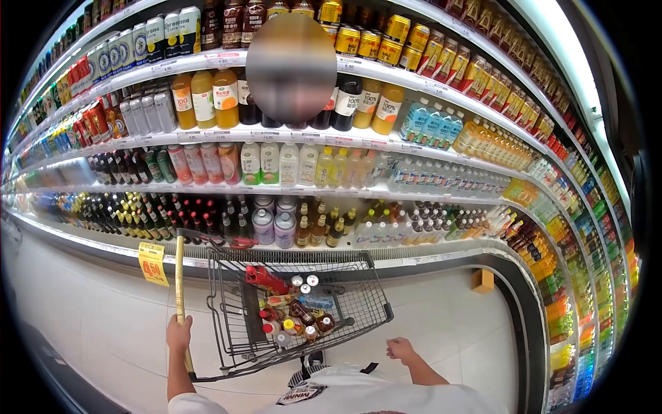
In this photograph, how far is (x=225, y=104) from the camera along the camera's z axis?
22.26 inches

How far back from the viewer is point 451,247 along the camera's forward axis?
132.1cm

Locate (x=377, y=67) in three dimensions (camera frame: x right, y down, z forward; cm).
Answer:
(15.7, -40.5, 51.2)

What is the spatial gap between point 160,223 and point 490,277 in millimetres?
2512

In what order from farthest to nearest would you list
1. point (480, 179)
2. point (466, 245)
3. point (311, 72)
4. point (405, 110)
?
1. point (466, 245)
2. point (480, 179)
3. point (405, 110)
4. point (311, 72)

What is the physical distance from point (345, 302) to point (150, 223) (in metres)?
1.138

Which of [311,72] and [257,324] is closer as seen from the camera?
[311,72]

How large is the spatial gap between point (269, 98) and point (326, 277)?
0.893 metres

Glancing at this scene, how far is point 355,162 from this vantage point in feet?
2.804

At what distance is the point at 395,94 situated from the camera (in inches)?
24.72

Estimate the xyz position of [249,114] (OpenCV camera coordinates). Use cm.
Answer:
(-25.9, -31.7, 65.5)

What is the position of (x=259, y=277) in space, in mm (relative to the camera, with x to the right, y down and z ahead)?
(-273, 305, 840)

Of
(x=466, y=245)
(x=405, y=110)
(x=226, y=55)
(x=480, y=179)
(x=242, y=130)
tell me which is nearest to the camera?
(x=226, y=55)

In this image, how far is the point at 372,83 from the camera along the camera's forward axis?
24.31 inches

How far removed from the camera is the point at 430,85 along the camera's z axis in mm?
541

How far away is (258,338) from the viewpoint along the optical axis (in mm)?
696

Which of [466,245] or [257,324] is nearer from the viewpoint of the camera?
[257,324]

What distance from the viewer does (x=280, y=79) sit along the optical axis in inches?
21.67

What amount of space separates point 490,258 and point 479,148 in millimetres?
1234

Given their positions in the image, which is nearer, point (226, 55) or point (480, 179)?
point (226, 55)

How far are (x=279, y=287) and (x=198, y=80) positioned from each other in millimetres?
909

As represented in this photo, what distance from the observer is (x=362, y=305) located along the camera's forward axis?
997mm

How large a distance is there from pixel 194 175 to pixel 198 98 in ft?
1.238
